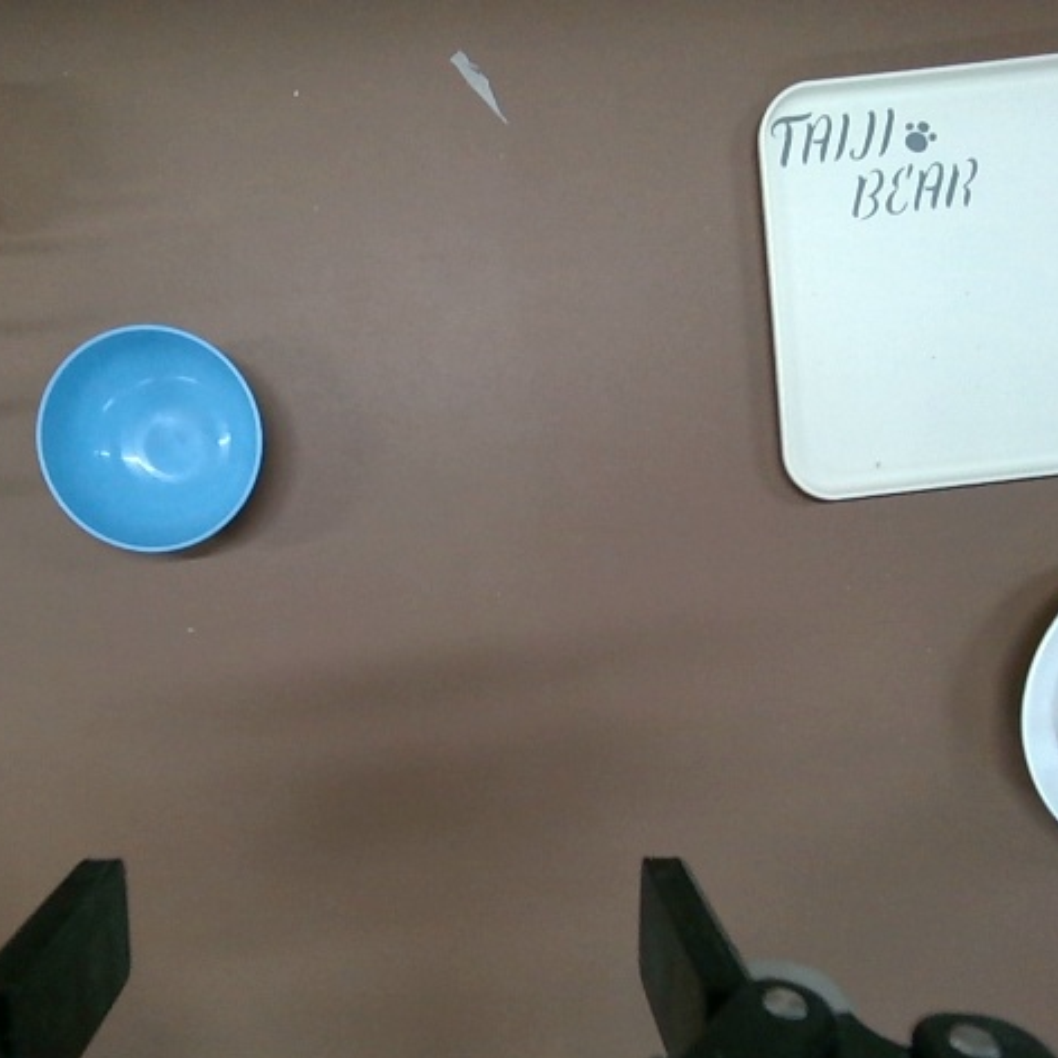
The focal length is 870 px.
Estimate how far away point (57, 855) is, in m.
0.593
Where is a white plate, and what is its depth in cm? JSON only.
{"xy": [1050, 722], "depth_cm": 57.3}
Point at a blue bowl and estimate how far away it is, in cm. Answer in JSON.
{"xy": [149, 438], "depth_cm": 55.6}
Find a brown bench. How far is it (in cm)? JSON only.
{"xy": [480, 673], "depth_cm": 58.4}
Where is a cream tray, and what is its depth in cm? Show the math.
Location: (973, 270)
Edges: (950, 66), (985, 483)
Size in pixels = √((985 − 950)² + (483 − 66)²) = 418 px
True size ≈ 26.8 cm
Distance from the camera = focal length × true size ÷ size in pixels = 870 × 26.8 ÷ 418 = 55.8 cm
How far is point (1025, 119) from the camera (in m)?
0.552
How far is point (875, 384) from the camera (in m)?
0.568
